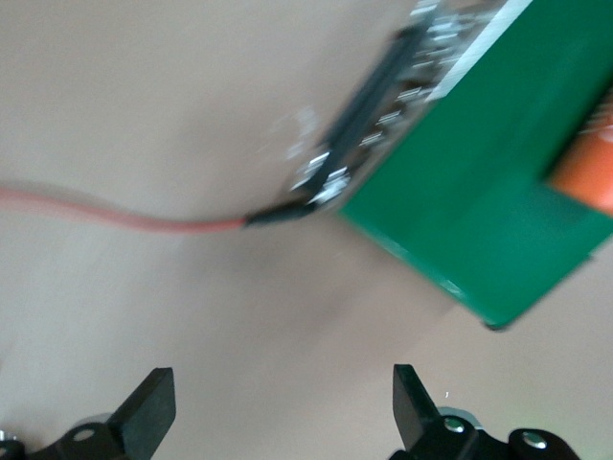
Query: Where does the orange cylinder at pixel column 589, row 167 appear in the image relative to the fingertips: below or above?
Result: The orange cylinder at pixel column 589, row 167 appears above the fingertips in the image.
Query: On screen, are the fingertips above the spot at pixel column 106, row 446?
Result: Yes.
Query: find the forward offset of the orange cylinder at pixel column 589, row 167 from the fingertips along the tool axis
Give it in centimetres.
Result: 4.3 cm along the approach axis.
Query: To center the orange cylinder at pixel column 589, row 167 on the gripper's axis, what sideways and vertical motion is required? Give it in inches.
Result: Go 6.4 in to the right and 3.7 in up.
